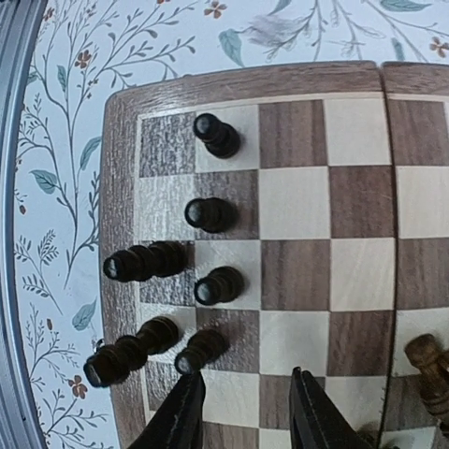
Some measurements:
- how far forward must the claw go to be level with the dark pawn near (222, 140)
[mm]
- Close to 63 mm.
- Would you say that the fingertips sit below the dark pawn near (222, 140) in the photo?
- Yes.
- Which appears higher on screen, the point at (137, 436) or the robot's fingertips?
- The robot's fingertips are higher in the photo.
